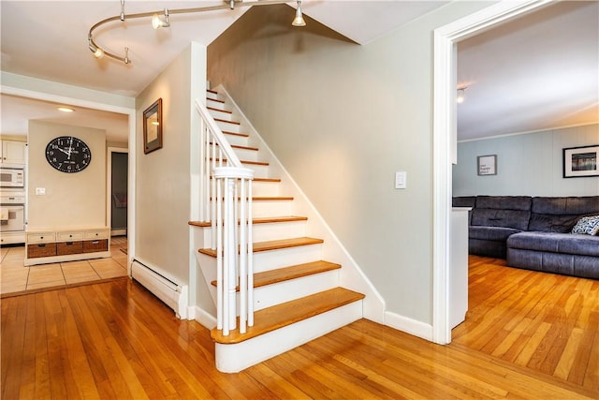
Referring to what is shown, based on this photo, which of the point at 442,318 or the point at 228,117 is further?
the point at 228,117

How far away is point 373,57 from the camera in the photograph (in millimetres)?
2143

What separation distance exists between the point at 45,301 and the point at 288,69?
3.12 meters

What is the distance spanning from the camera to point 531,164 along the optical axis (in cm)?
518

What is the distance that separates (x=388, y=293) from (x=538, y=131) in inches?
197

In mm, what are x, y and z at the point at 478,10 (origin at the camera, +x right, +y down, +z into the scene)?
(987, -1041, 1624)

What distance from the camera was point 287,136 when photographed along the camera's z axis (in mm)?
2982

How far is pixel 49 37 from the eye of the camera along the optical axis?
220 centimetres

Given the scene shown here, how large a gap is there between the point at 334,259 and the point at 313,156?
92 centimetres

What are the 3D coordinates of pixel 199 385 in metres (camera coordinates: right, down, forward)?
(-0.48, 0.90, 1.43)

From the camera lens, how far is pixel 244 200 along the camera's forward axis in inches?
63.2

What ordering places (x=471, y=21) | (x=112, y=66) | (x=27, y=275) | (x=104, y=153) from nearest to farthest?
(x=471, y=21)
(x=112, y=66)
(x=27, y=275)
(x=104, y=153)

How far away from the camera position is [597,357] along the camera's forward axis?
168 cm

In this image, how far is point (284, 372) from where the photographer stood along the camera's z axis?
153cm

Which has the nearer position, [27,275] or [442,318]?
[442,318]

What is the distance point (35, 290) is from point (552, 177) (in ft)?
23.8

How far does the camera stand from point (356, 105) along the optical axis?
2.27 m

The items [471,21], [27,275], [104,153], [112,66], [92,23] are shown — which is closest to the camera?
[471,21]

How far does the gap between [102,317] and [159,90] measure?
6.74ft

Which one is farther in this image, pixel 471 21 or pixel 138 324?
pixel 138 324

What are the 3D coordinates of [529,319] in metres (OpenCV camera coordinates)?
(1.73, 0.90, 2.22)

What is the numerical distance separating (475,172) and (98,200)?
695 centimetres

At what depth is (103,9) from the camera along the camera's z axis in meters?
1.89
